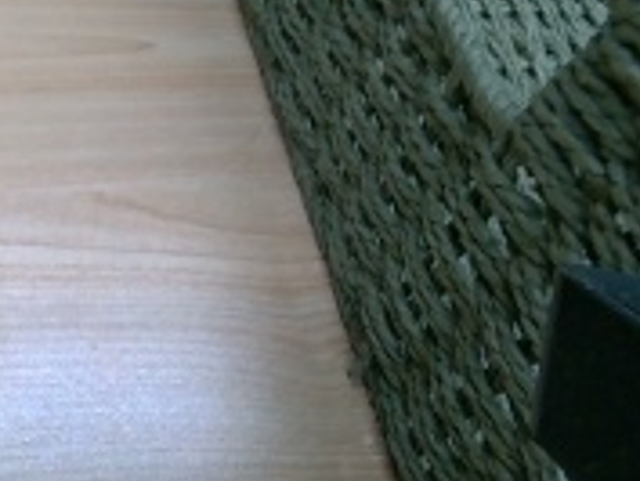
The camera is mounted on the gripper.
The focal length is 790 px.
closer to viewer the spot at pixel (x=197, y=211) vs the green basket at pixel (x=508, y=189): the green basket at pixel (x=508, y=189)
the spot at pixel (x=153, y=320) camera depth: 7.4 inches
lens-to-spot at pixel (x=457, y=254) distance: 6.5 inches
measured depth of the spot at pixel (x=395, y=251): 7.2 inches
